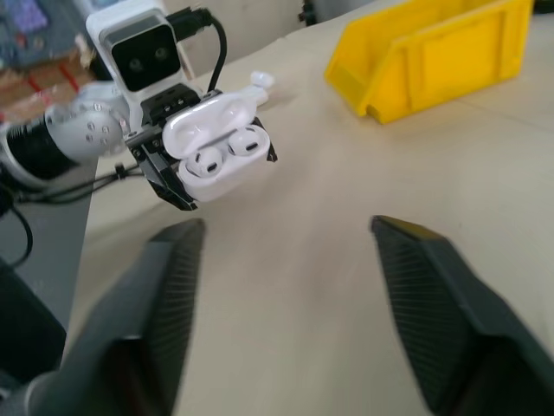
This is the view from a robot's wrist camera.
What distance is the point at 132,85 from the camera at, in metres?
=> ~0.227 metres
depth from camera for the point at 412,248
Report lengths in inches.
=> ~3.0 inches
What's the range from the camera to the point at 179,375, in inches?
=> ~3.0 inches
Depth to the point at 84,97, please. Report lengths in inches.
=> ~11.8 inches
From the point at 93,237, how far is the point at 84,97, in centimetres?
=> ~14.0 centimetres
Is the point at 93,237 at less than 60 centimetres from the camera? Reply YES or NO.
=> YES
